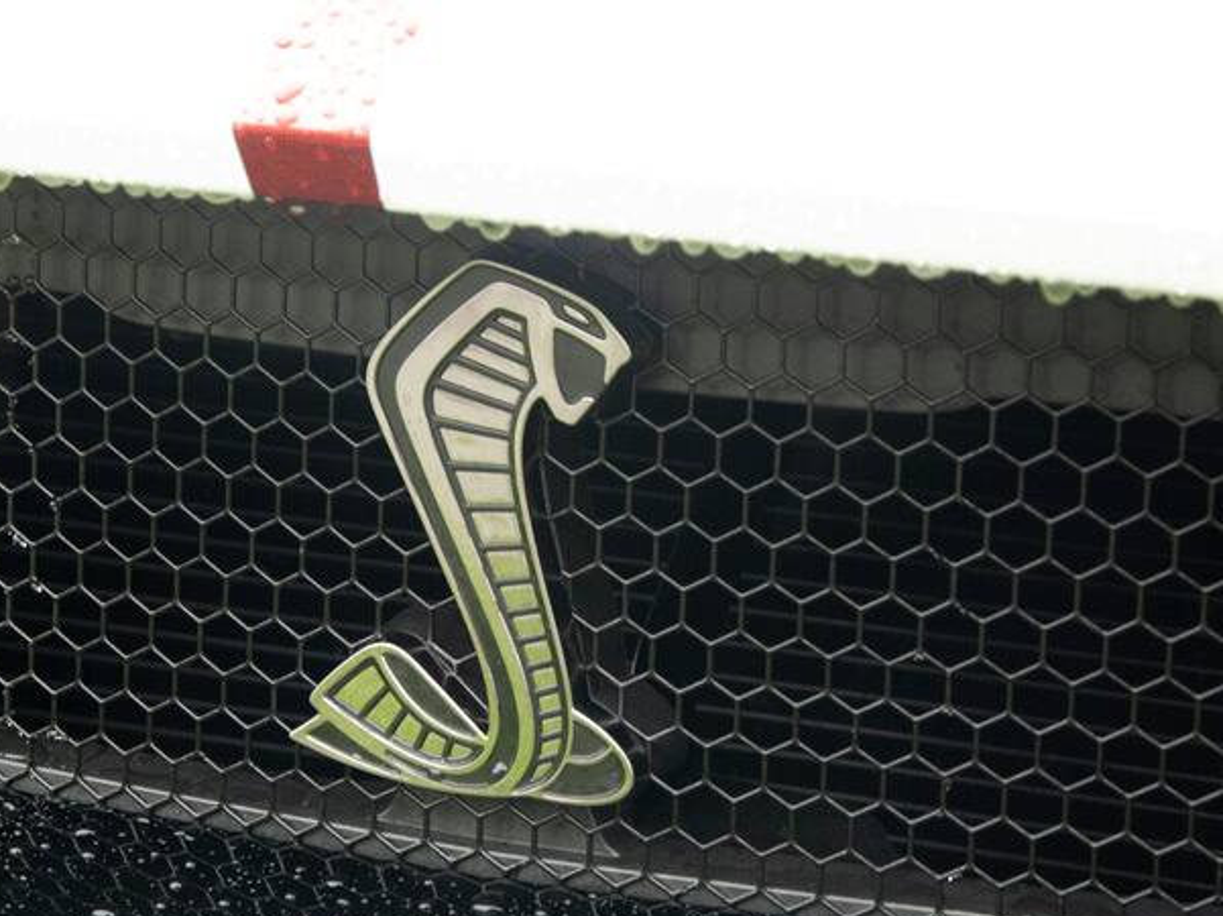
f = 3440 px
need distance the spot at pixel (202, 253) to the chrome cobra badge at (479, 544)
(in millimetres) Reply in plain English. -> Measured point to point, the spot at pixel (202, 253) and the chrome cobra badge at (479, 544) are 117 mm apart.
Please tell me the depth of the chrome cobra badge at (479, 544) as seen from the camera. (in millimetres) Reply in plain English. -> Relative to the camera, the chrome cobra badge at (479, 544) sits at a depth of 909 mm.
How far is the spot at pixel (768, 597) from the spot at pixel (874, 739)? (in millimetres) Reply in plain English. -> Taking depth into account, the spot at pixel (768, 597) and the spot at pixel (874, 739) are 48 mm apart.
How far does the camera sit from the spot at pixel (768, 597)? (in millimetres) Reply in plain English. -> Looking through the camera, the spot at pixel (768, 597) is about 933 mm away.
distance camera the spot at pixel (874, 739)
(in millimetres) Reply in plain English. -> Measured from the camera, the spot at pixel (874, 739) is 924 mm away.
